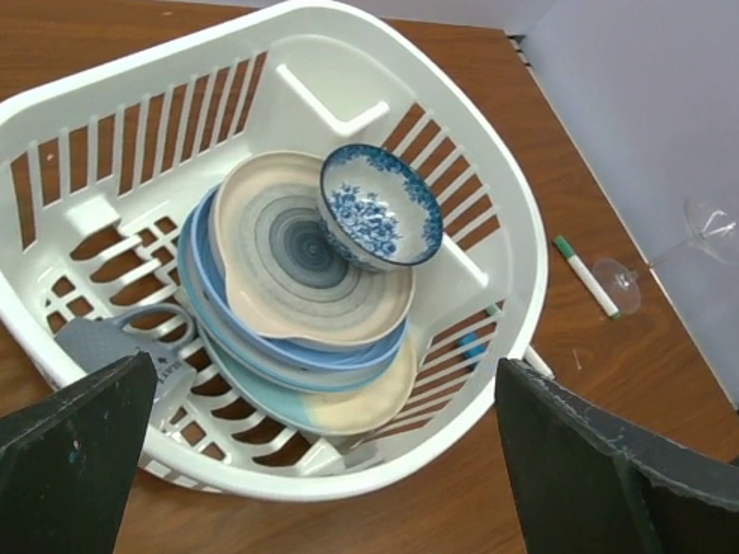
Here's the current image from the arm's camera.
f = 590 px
Operator: Measure the straight-line distance from the point at 360,222 to the point at 598,393. (Unit: inches) Round it.
Robot: about 14in
Operator: Measure the straight-line distance from the point at 601,262 to the point at 109,188. (Unit: inches) Round it.
Robot: about 24in
Operator: Measure the straight-line distance from the point at 450,408 to the point at 261,419. (Unit: inches) Round it.
Robot: about 5in
Operator: Give me the range from the camera to the point at 601,262. (Unit: inches) Round it.
Robot: about 30in
Operator: Figure out whether the point at 109,188 or the point at 360,222 is nearer the camera.
Robot: the point at 109,188
Operator: How far from the camera would you say the point at 598,393 is (inches)? Round it.
Robot: about 26in
Operator: So how far away from us is the point at 59,243 in this picture (inches)? Round it.
Robot: about 17in
Operator: What's the camera's distance to the point at 450,408 (inches)? Round it.
Robot: about 15in
